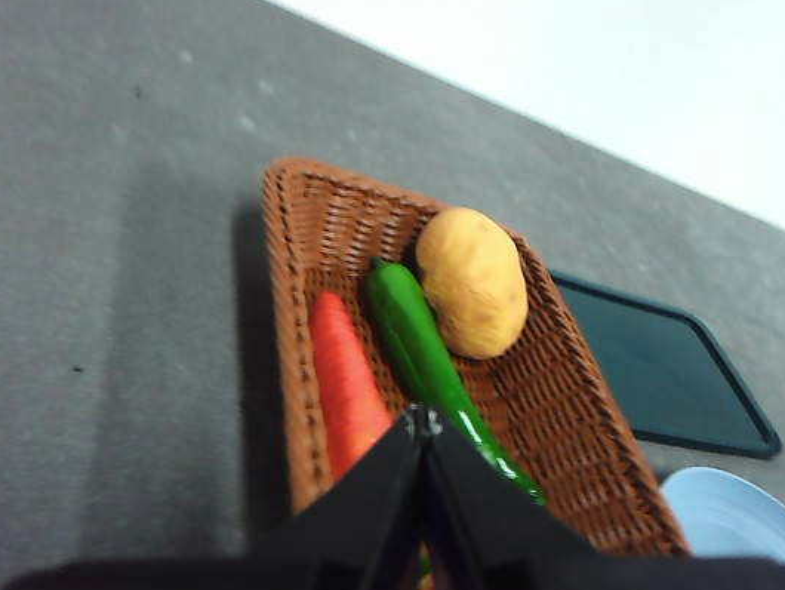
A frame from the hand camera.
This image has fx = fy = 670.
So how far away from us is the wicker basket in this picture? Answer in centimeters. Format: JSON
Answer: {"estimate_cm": 39.7}
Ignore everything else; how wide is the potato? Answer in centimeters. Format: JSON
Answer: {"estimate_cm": 6.0}
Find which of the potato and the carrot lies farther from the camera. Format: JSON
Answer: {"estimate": "potato"}
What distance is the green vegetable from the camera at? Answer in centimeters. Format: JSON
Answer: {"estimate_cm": 35.5}
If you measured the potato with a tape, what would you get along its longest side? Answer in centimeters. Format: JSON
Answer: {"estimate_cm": 9.2}
